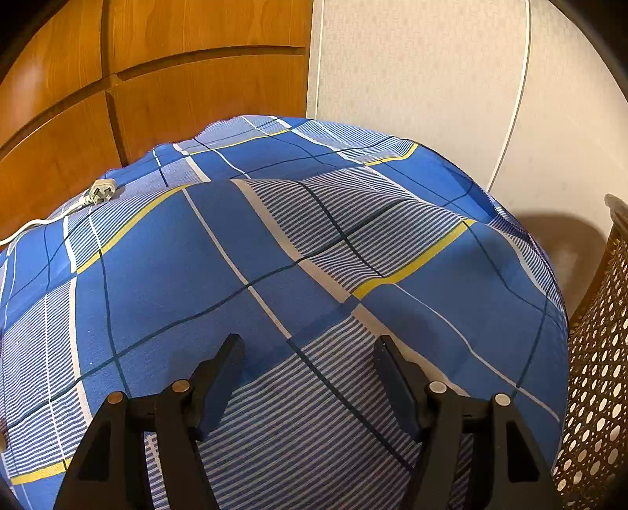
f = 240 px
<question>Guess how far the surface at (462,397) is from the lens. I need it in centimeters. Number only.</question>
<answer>6.6</answer>
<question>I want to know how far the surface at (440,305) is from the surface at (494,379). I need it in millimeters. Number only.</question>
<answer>60</answer>
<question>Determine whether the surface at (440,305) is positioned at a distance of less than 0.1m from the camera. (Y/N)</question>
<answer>N</answer>
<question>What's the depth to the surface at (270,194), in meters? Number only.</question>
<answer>0.171</answer>
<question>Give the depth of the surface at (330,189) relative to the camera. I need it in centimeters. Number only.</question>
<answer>17.6</answer>
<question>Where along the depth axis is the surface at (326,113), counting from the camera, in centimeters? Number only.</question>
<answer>44.2</answer>
